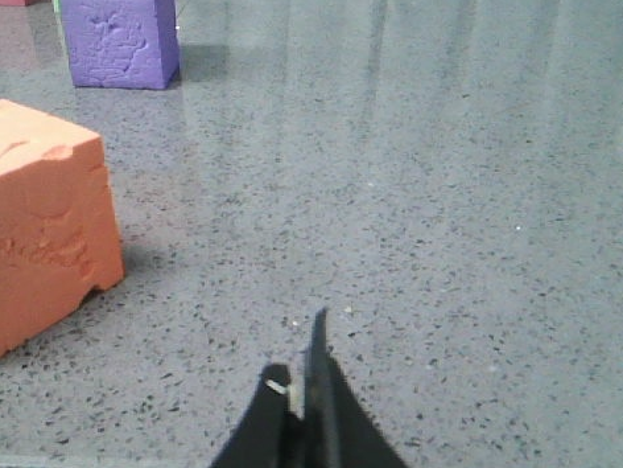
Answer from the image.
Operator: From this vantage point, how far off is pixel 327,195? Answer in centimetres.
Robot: Pixel 327,195 sits about 30.4 cm away.
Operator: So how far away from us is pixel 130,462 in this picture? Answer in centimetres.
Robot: Estimated at 17.6 cm.
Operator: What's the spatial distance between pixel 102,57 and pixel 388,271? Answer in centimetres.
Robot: That's roughly 25.3 cm.
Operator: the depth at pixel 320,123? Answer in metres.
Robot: 0.375 m from the camera.
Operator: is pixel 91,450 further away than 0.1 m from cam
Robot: yes
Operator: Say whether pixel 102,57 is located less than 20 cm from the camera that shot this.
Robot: no
